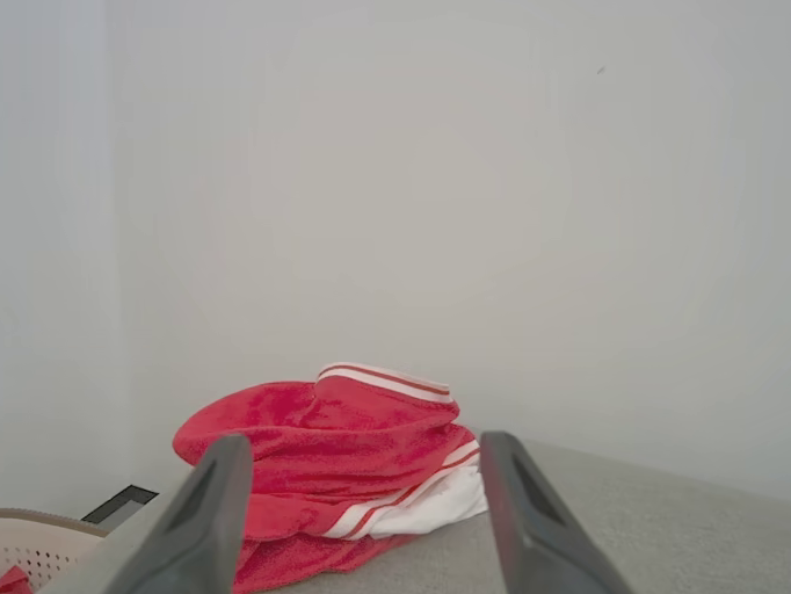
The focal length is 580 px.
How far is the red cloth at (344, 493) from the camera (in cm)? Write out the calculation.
Actual size ≈ 12.7 cm
Endpoints: (299, 382), (371, 558)
Apparent size = √((371 − 299)² + (558 − 382)²) = 190 px
Depth = focal length × actual size / apparent size = 580 × 12.7 / 190 = 38.8 cm
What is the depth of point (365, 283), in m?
0.715
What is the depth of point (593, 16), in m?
0.549
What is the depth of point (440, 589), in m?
0.341
